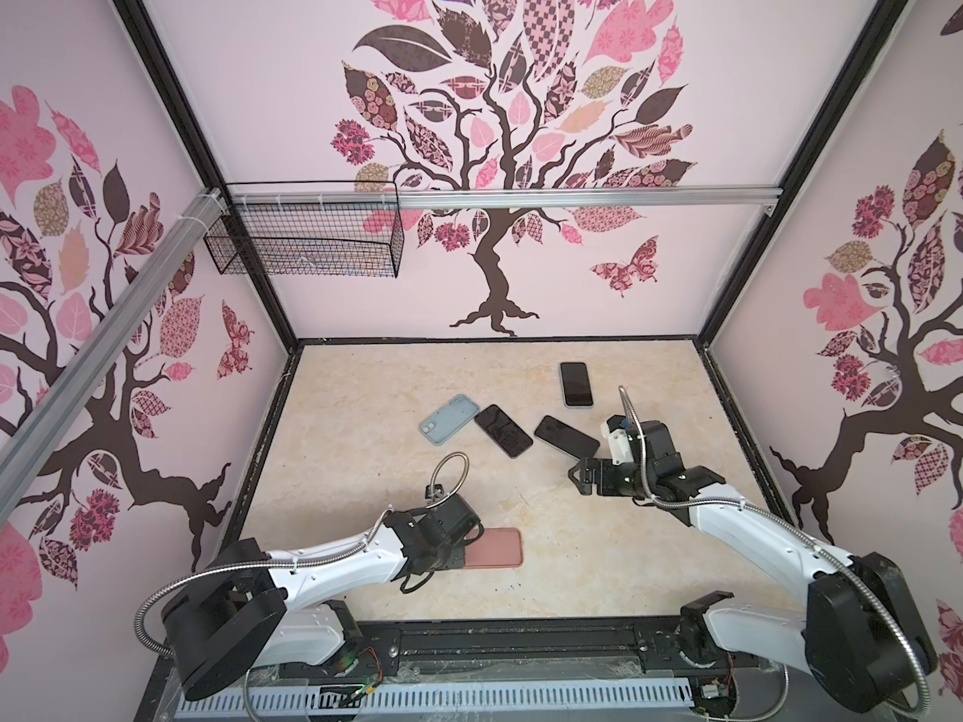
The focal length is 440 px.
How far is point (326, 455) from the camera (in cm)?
100.1
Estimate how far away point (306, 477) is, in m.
0.972
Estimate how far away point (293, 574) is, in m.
0.464
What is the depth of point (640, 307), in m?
1.206
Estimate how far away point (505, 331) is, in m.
1.263
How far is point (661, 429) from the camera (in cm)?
68.4
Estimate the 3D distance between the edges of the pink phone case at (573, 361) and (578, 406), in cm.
13.7
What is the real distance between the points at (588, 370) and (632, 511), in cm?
38.9
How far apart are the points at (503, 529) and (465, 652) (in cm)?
22.5
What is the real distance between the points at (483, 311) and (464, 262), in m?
0.166
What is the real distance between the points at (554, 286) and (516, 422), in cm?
39.0
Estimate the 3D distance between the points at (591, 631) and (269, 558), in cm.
59.2
